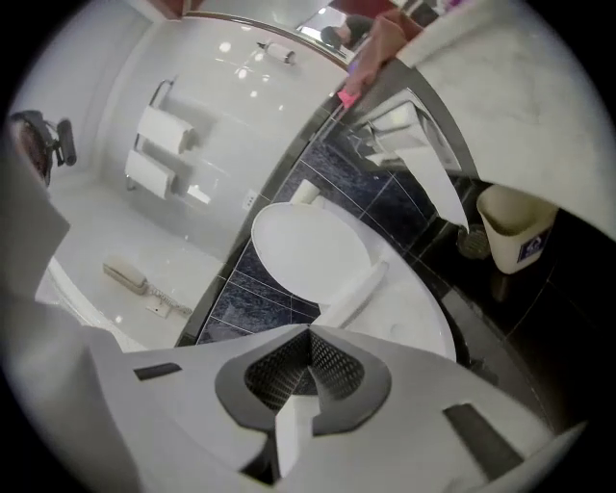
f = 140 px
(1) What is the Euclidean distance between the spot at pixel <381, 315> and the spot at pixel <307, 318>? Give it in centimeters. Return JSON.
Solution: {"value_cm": 50.4}
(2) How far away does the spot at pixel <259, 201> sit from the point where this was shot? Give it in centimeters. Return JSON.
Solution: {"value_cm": 63.9}
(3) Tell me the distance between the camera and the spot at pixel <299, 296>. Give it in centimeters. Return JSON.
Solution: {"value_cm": 58.7}
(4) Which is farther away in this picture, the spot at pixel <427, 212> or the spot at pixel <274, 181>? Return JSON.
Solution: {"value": "spot at pixel <427, 212>"}
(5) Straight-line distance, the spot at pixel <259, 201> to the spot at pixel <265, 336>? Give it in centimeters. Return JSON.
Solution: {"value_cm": 65.4}
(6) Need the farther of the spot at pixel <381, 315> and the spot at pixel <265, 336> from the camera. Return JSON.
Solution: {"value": "spot at pixel <381, 315>"}
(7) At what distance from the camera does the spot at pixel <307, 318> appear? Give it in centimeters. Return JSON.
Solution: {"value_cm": 87.3}
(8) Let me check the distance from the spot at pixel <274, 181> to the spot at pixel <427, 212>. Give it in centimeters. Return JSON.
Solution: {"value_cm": 88.6}
